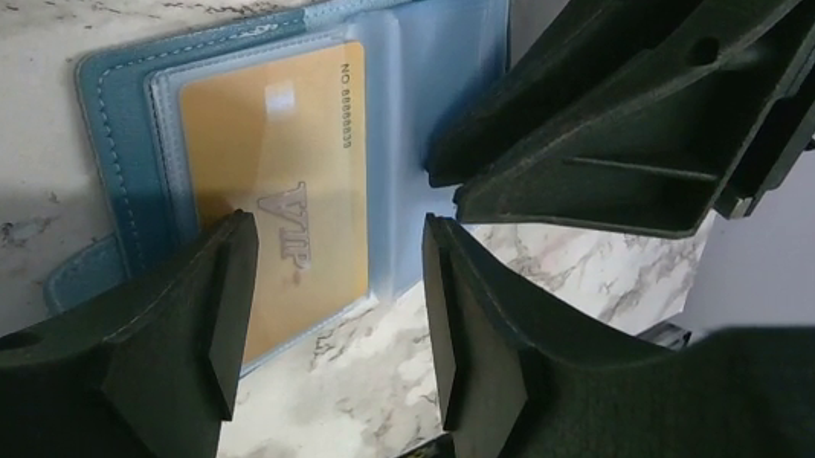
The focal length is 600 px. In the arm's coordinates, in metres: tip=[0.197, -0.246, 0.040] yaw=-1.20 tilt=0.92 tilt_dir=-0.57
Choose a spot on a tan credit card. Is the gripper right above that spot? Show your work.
Tan credit card: pixel (273, 130)
Where the gripper would land: (281, 202)
Offset right in the picture ≈ -0.001 m
Offset up in the picture ≈ 0.022 m
Picture right, in the arm's axes = (cos(yaw), sin(yaw)) = (cos(-1.20), sin(-1.20)) = (0.362, -0.932)
Picture up, in the arm's axes = (-sin(yaw), cos(yaw)) = (0.932, 0.362)
Move = offset right * picture right + offset up * picture up = -0.001 * (0.362, -0.932) + 0.022 * (0.932, 0.362) = (0.020, 0.009) m
Target = tip + move = (0.197, -0.246) + (0.020, 0.009) = (0.217, -0.237) m
Distance to move = sqrt(0.020^2 + 0.009^2) = 0.022 m
Lined up (within 0.02 m)? 0.022 >= 0.02, so no
